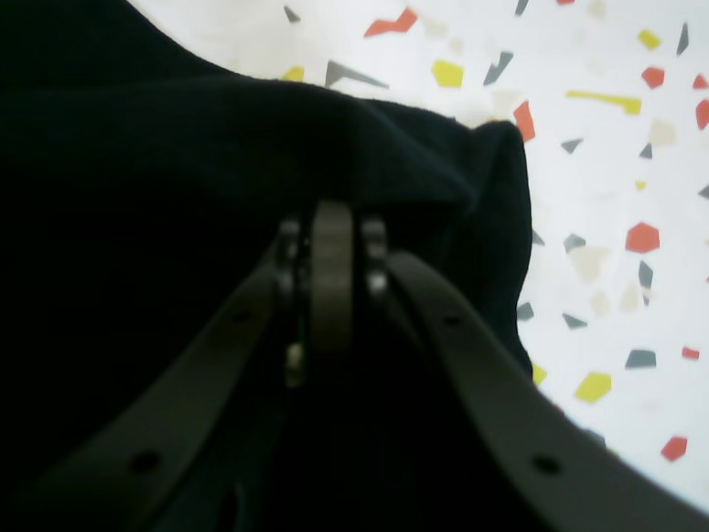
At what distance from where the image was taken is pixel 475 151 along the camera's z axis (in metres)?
0.169

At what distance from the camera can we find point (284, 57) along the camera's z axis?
0.184 metres

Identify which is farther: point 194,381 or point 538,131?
point 538,131

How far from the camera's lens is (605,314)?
0.188m

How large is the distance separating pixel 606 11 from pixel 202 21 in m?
0.152

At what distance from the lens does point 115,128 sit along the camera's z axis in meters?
0.140

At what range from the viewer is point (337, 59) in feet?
0.610

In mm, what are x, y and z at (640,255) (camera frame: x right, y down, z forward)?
(107, -4, 191)

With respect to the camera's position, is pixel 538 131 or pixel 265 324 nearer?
pixel 265 324

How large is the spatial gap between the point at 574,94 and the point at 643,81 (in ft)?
0.093

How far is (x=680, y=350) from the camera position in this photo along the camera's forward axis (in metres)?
0.189

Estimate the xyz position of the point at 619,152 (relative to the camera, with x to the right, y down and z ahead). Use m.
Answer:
(0.100, -0.043, 0.193)

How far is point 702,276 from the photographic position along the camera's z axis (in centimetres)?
19.2

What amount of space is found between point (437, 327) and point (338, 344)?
2.4cm

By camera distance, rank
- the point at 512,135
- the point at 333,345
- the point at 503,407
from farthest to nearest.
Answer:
the point at 512,135, the point at 333,345, the point at 503,407

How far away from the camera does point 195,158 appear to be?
13.8cm

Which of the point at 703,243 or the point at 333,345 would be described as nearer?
the point at 333,345

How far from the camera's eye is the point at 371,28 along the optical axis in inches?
7.39

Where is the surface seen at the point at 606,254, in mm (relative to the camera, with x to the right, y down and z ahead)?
(94, -4, 190)

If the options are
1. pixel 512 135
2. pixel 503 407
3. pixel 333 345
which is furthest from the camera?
pixel 512 135

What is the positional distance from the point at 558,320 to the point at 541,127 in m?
0.072

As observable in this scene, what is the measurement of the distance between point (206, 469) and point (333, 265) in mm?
48

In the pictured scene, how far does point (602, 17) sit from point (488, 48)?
0.047 m
